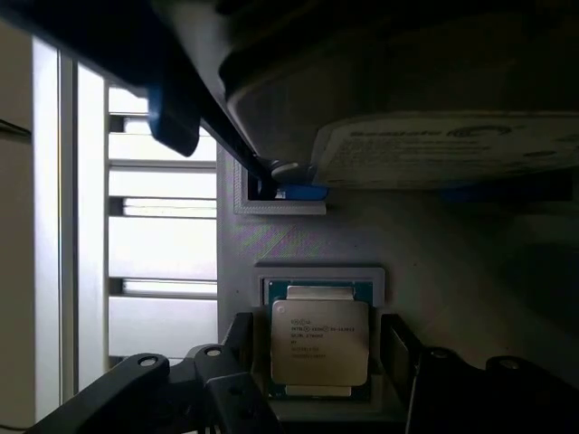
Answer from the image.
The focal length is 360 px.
**Question:** How much distance separates the camera from the cpu at pixel (319,342)? Answer in centimetres.
**Answer:** The camera sees the cpu at pixel (319,342) at a depth of 14.9 cm.

**Question:** What's the distance between the cpu at pixel (319,342) and the point at (353,276)? Answer in centimetres.
**Answer:** The straight-line distance between the cpu at pixel (319,342) and the point at (353,276) is 3.1 cm.

**Question:** Camera distance of the point at (184,240)? Answer in centimetres.
**Answer:** The distance between the lens and the point at (184,240) is 17.0 cm.

**Question:** Tell me how far into the scene the point at (503,252) sits, measured from the camera. Answer in centimetres.
**Answer:** The camera sees the point at (503,252) at a depth of 16.0 cm.

**Question:** What distance separates the point at (184,240) from the point at (522,348)? Answer in centimetres.
**Answer:** The point at (184,240) and the point at (522,348) are 16.5 cm apart.

**Question:** Does the point at (410,268) sit beyond the 9.5 cm mark from the camera?
**Answer:** yes

